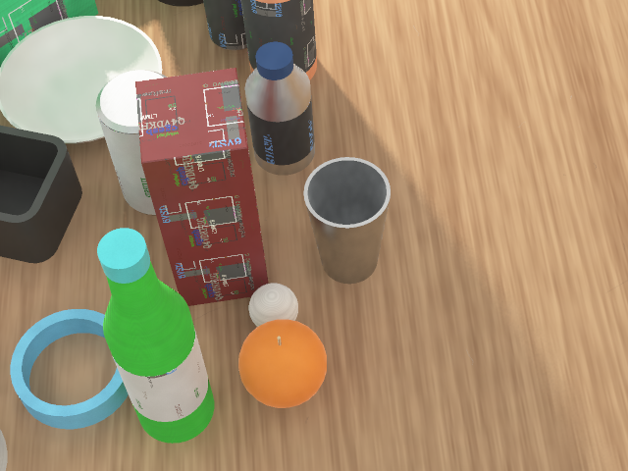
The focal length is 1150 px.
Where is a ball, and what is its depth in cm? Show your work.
Location: (273, 304)
Edges: (249, 307), (297, 299)
Size in the image = √((297 - 249)² + (307 - 299)²) = 49 px
True size ≈ 3.8 cm
Distance = focal length · true size / size in the image = 1150 · 3.8 / 49 = 89.2 cm
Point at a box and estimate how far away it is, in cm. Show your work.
Location: (202, 183)
Edges: (150, 195), (252, 180)
Size in the image = √((252 - 150)² + (195 - 180)²) = 103 px
True size ≈ 7.3 cm
Distance = focal length · true size / size in the image = 1150 · 7.3 / 103 = 81.5 cm
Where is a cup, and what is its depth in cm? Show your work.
Location: (347, 203)
Edges: (310, 220), (385, 220)
Size in the image = 385 - 310 = 75 px
True size ≈ 5.7 cm
Distance = focal length · true size / size in the image = 1150 · 5.7 / 75 = 87.4 cm
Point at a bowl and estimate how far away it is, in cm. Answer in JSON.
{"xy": [70, 74], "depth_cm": 108.9}
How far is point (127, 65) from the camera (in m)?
1.087
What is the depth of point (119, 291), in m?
0.723
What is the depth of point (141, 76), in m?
0.927
